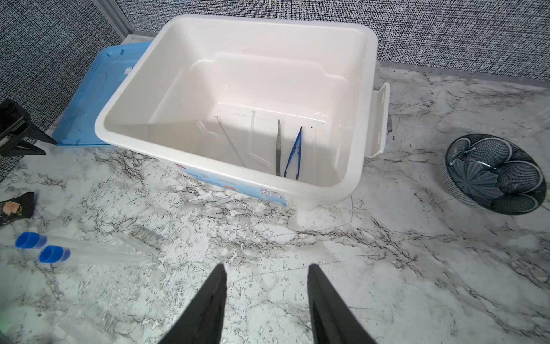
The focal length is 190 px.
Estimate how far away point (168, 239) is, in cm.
35.1
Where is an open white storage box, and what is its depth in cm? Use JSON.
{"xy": [268, 39], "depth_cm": 30.5}
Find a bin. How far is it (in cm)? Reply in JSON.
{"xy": [369, 89], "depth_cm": 21.2}
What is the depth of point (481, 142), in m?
0.29
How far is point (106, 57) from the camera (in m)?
0.60
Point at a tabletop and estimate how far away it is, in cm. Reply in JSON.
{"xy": [402, 268], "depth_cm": 28.6}
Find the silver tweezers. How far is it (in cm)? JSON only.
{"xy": [278, 149], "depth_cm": 39.0}
